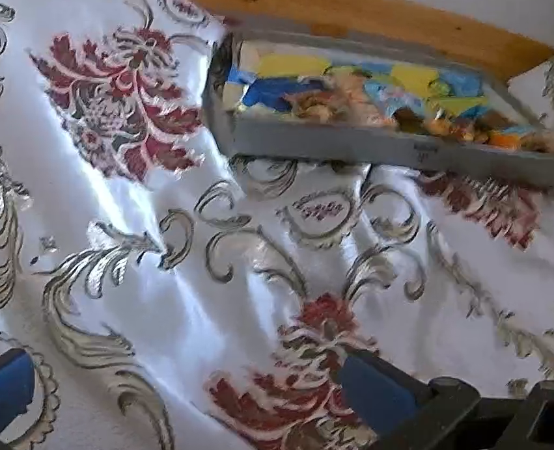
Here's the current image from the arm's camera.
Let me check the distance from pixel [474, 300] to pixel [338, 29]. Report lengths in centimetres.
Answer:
41.0 centimeters
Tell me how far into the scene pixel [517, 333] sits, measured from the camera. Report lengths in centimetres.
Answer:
32.9 centimeters
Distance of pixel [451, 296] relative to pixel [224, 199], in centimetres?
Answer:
19.1 centimeters
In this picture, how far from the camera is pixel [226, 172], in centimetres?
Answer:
39.7 centimeters
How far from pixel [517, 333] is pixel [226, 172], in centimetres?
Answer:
26.7 centimeters
